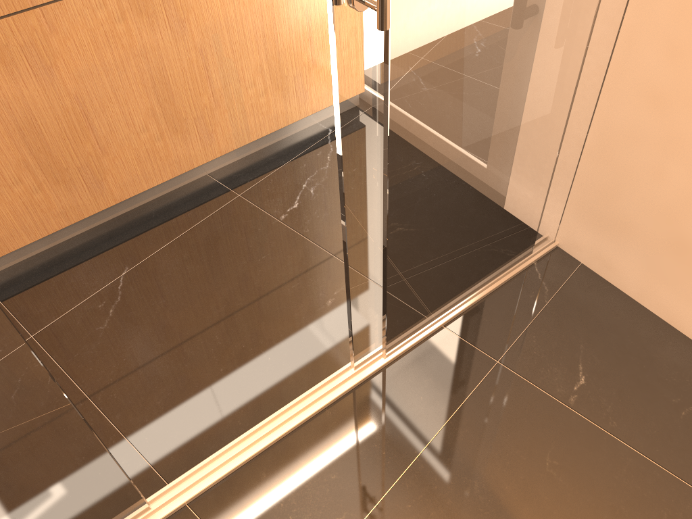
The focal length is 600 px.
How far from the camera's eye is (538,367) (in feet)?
6.58

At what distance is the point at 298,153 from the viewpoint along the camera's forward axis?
9.36 ft

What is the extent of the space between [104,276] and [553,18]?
72.3 inches

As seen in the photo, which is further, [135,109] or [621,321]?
[135,109]

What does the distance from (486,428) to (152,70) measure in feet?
5.73

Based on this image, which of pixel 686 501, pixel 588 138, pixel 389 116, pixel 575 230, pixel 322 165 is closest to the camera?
pixel 389 116

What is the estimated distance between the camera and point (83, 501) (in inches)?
59.2

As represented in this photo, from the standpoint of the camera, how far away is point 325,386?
6.51 ft

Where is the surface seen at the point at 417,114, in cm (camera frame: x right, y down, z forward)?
(17, -33, 138)

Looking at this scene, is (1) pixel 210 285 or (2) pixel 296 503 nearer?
(2) pixel 296 503

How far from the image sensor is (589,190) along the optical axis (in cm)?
211

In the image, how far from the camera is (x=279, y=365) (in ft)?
6.74

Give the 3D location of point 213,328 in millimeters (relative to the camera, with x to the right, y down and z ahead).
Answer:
(-479, 249, 2174)

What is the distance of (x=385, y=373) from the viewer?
2.02 m

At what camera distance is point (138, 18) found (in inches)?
83.1

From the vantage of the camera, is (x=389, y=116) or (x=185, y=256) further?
(x=185, y=256)

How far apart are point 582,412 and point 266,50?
1845mm

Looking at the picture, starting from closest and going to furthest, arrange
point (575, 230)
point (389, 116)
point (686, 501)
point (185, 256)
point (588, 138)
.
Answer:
point (389, 116) → point (686, 501) → point (588, 138) → point (575, 230) → point (185, 256)

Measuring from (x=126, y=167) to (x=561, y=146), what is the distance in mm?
1661

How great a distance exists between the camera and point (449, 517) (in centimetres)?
169

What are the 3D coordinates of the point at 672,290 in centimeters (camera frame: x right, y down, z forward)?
(110, 10, 202)

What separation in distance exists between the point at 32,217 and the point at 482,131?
1730mm

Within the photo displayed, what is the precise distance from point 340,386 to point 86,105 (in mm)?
1365
